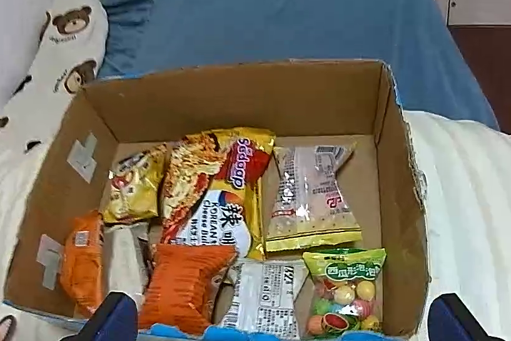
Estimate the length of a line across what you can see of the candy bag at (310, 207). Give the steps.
Actual size: about 9.5 cm
Opposite edges: (304, 146), (314, 246)
Size in the image = sqrt((314 - 304)^2 + (246 - 146)^2) = 100 px
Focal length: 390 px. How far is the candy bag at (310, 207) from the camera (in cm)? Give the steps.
Depth = focal length * actual size / size in the image = 390 * 9.5 / 100 = 37.0 cm
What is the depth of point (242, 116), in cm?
40.4
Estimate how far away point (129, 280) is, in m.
0.330
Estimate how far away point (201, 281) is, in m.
0.300
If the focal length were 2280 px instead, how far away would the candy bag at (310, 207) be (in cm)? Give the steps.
Depth = focal length * actual size / size in the image = 2280 * 9.5 / 100 = 216.6 cm
